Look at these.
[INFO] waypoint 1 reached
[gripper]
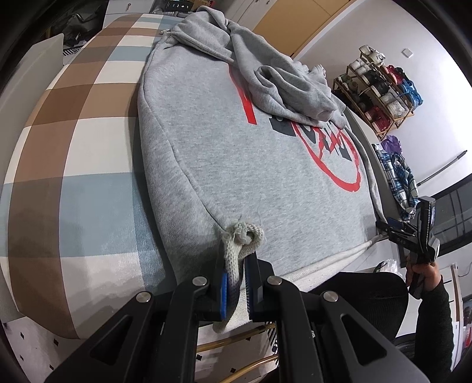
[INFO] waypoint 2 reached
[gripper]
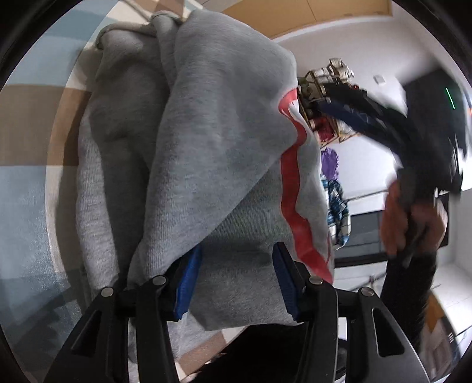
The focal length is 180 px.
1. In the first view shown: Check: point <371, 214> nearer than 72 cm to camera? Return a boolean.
True
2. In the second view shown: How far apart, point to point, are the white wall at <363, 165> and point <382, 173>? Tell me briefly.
~20.3 cm
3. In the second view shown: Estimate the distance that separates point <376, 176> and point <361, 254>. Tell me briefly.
It's about 143.4 cm.
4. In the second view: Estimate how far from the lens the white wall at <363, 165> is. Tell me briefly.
129.6 cm or so.
